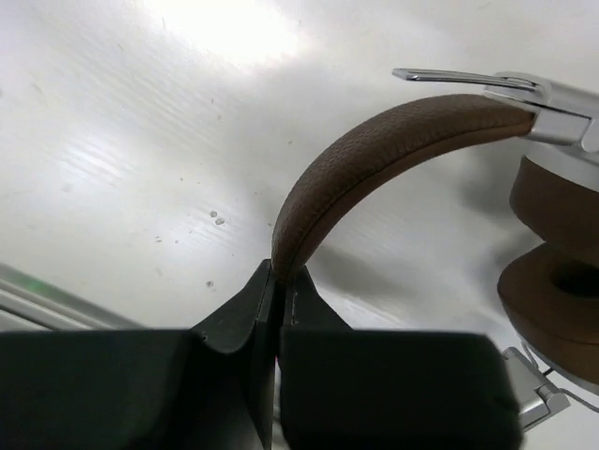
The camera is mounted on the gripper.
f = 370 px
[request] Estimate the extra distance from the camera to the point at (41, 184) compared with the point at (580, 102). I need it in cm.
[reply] around 9.7 cm
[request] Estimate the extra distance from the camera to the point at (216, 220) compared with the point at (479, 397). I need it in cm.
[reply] around 17.2 cm
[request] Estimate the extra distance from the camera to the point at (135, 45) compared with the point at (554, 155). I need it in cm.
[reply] around 5.5 cm
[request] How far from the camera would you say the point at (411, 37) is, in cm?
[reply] around 17.6 cm
